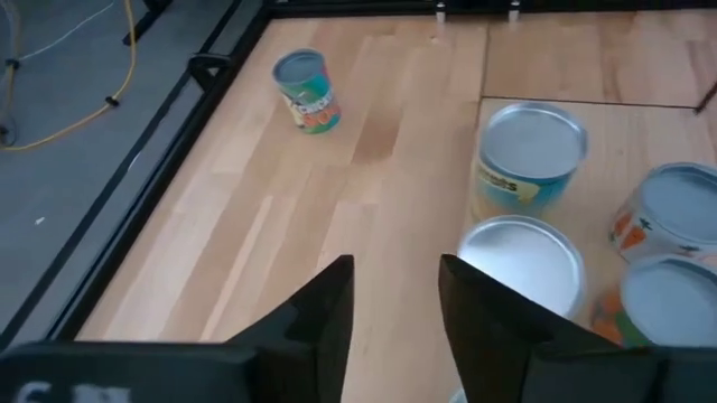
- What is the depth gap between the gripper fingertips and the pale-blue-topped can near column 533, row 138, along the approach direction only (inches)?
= 6.1
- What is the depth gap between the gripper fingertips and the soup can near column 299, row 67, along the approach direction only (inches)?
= 14.8
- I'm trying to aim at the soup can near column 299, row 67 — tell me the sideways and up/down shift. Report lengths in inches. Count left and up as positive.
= 3.4, 2.5
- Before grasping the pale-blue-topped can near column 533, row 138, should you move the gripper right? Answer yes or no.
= Yes
